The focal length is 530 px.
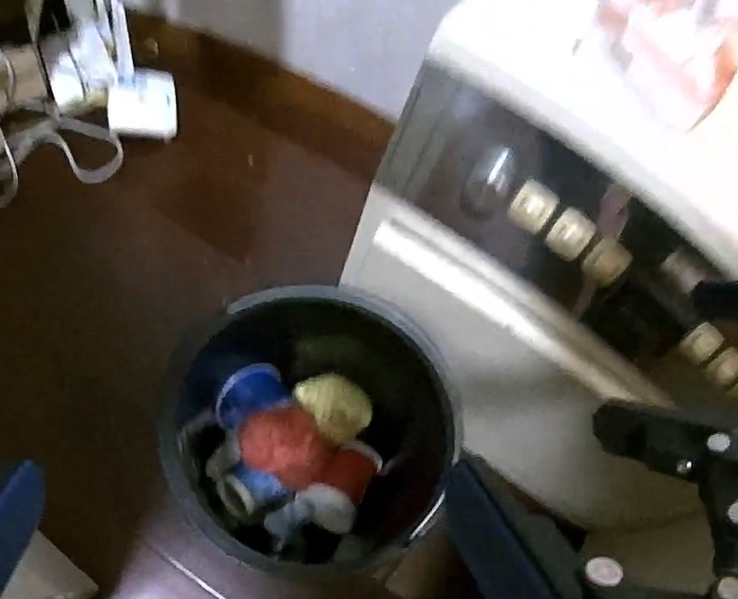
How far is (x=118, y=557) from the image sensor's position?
51.1cm

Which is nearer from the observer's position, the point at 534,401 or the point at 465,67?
the point at 465,67

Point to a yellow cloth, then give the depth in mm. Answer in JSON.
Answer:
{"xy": [335, 406], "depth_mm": 545}

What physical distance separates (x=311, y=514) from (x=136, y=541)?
0.715 ft

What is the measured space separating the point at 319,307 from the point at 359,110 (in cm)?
48.7

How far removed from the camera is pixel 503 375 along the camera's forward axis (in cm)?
47.3

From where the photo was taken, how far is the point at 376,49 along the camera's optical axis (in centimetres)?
72.3

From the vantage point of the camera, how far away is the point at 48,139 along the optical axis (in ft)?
2.46

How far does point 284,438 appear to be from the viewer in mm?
490

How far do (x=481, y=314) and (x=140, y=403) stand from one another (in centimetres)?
43.1

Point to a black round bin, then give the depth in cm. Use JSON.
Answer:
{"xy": [184, 402], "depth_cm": 41.5}

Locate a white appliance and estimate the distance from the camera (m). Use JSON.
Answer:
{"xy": [555, 160], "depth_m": 0.335}

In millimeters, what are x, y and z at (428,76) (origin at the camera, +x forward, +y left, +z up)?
(337, -47, 150)

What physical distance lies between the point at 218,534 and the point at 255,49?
780mm

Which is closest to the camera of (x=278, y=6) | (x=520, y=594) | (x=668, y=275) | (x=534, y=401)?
(x=520, y=594)

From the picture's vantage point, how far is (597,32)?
11.85 inches

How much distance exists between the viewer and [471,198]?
1.243ft

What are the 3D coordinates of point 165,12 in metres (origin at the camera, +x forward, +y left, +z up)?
(0.840, 0.352, 0.552)

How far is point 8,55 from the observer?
2.269 ft

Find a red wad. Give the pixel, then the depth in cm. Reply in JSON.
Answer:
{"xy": [284, 445], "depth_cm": 48.8}

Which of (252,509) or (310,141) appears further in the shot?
(310,141)

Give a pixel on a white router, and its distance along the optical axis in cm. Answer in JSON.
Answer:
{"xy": [146, 109], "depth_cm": 77.9}
